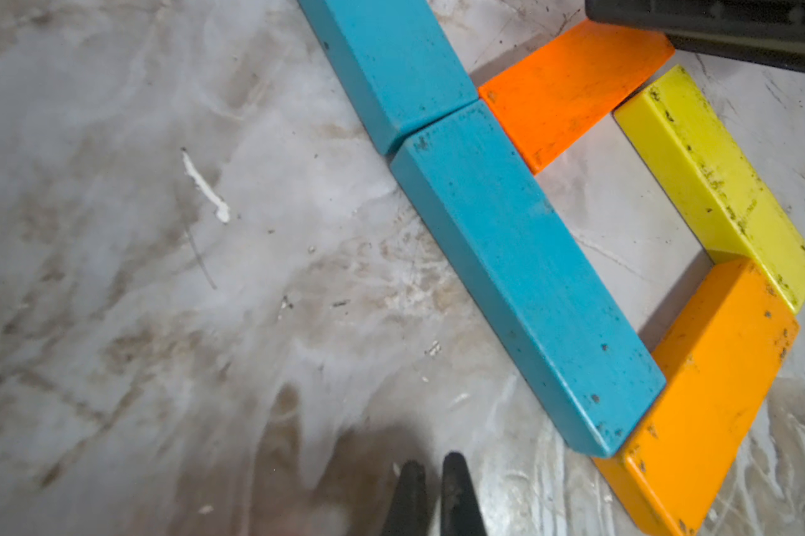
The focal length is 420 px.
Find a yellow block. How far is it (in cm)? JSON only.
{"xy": [731, 210], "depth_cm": 14.2}
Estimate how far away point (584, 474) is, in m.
0.113
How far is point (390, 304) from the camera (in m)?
0.106
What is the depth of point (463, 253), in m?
0.106
